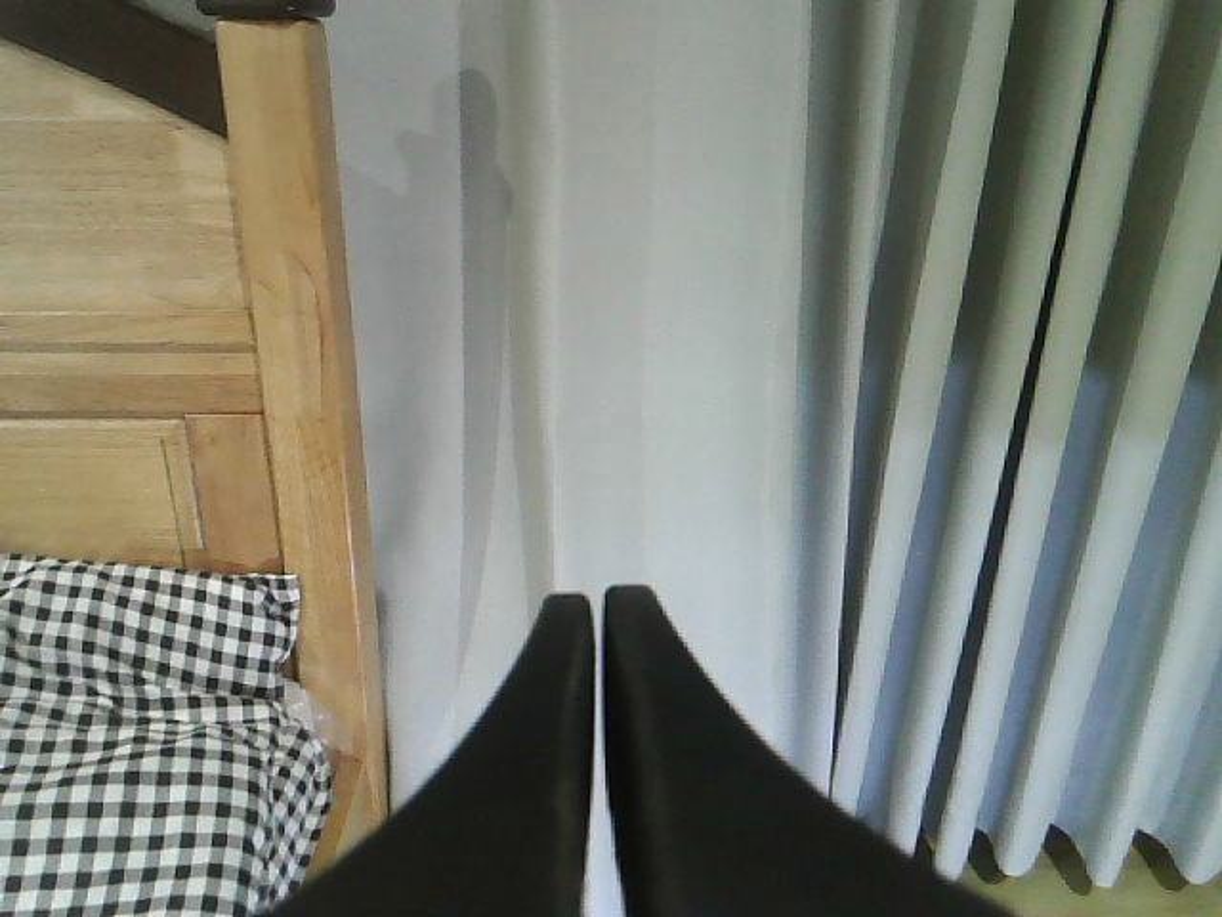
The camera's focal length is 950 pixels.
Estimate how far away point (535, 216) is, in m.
0.777
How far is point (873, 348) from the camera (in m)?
0.961
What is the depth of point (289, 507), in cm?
77.5
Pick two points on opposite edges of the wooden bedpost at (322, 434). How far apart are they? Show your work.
Real size ≈ 7.2 cm
Opposite edges: (269, 440), (360, 431)
Size in pixels = sqrt((360 - 269)^2 + (440 - 431)^2) = 91 px
